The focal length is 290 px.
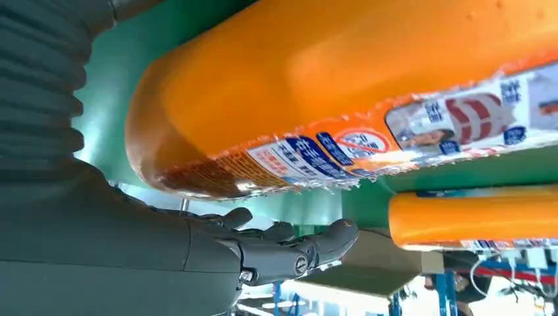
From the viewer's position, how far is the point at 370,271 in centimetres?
63.6

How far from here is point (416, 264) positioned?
0.62m

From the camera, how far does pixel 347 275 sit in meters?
0.61

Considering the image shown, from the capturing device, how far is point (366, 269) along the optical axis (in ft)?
2.14

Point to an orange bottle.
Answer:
[342,99]
